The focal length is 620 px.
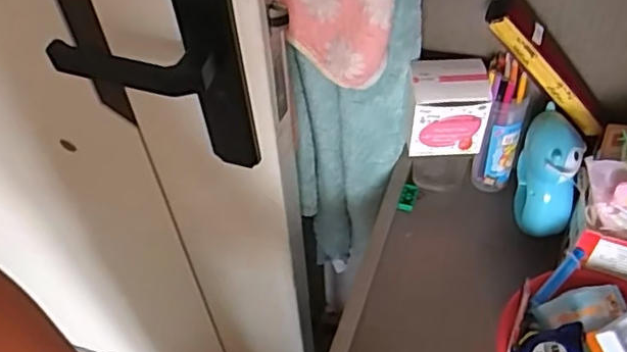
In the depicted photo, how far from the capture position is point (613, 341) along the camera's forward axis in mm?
508

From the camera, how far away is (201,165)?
66.6 centimetres

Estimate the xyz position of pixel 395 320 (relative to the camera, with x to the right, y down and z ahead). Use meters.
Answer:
(0.089, 0.156, 0.657)

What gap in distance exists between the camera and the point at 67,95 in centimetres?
66.5

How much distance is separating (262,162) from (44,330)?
1.012 feet

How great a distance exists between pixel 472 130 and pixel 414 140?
0.061m

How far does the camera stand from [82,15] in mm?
568

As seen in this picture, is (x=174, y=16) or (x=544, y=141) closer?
(x=174, y=16)

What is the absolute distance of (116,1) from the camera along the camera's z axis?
0.537 metres

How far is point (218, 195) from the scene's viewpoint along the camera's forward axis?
69.6 centimetres

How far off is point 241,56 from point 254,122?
0.242 ft

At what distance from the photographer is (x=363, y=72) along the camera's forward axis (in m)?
0.600

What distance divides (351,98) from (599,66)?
0.828 ft

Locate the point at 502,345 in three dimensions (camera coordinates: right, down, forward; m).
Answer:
(0.173, 0.155, 0.549)

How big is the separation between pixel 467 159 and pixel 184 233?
1.167 feet

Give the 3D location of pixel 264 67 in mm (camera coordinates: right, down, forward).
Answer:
(-40, -92, 546)

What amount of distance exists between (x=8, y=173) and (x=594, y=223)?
2.177 feet

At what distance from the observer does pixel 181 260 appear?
827mm

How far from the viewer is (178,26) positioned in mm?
529

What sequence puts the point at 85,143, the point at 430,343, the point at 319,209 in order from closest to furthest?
the point at 430,343 < the point at 85,143 < the point at 319,209

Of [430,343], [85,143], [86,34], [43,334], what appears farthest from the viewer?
[85,143]

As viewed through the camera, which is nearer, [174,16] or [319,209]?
[174,16]

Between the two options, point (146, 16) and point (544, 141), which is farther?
point (544, 141)
